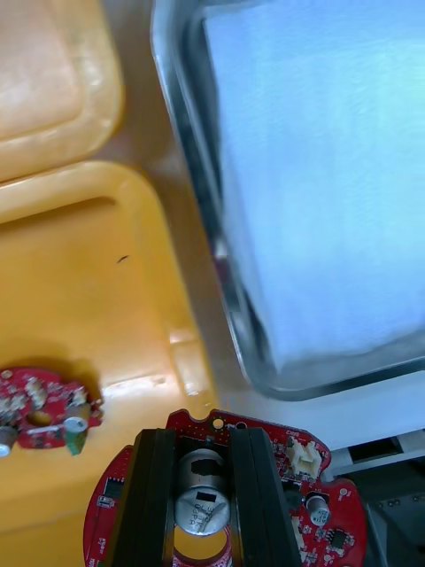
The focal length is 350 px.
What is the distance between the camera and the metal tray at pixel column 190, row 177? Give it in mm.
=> Estimated at 182 millimetres.
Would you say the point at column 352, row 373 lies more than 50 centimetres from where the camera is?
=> no
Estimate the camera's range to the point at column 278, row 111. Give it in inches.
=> The point at column 278, row 111 sits about 7.6 inches away.
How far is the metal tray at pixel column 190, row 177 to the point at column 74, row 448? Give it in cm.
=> My estimate is 21.4 centimetres.
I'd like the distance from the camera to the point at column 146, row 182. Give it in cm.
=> Looks like 18.2 centimetres.
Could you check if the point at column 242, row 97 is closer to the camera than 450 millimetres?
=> yes
